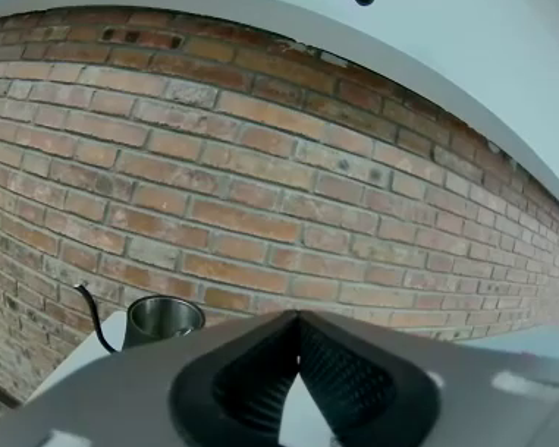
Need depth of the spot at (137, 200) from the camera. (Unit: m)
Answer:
Around 0.42m.
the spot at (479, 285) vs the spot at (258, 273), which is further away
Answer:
The spot at (479, 285).
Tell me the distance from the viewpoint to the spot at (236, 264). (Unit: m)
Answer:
Around 0.46m.
